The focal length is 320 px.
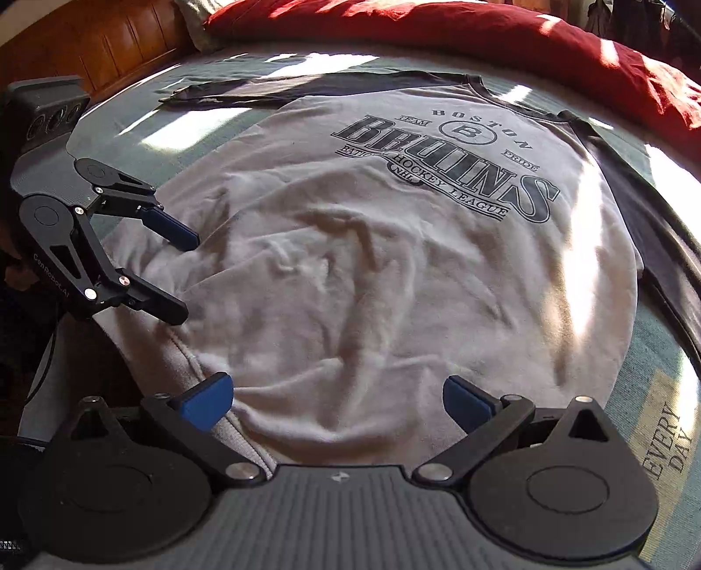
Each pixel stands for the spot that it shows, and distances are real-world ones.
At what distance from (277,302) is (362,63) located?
577 mm

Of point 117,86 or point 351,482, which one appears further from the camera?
point 117,86

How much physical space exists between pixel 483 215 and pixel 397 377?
142 millimetres

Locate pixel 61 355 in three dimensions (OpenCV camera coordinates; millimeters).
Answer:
(-308, 60, 264)

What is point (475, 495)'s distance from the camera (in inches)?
1.85

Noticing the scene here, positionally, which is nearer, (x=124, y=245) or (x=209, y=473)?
(x=209, y=473)

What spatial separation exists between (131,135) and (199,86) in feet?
0.639

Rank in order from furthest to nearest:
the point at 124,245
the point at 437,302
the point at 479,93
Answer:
1. the point at 479,93
2. the point at 124,245
3. the point at 437,302

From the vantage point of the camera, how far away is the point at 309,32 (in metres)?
0.701

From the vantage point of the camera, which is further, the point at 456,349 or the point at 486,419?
the point at 456,349

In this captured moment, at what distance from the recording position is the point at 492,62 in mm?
505

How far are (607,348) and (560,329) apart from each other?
3.8 cm

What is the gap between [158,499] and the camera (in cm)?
4.4

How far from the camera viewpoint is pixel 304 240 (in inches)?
9.12

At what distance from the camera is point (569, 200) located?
0.752 feet

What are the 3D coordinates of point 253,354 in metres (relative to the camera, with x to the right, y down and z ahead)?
(-0.050, 0.031, 0.189)

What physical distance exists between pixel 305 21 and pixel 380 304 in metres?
0.942

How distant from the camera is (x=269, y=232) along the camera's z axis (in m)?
0.239

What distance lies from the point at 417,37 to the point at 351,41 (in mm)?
193

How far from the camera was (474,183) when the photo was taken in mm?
249

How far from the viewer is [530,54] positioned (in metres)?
0.436

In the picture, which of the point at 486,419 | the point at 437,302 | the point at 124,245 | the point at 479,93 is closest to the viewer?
the point at 486,419

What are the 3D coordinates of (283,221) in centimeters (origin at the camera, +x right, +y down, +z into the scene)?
(-4.2, -6.1, 24.4)
